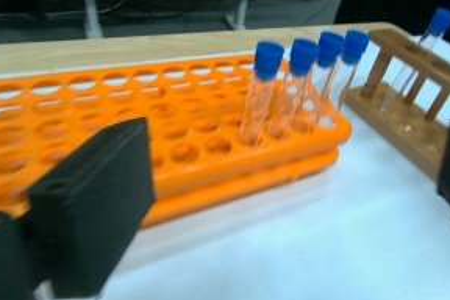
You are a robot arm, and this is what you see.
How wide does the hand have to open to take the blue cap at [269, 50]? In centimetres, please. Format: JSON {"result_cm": 1.4}
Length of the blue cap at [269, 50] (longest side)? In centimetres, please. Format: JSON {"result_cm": 2.1}
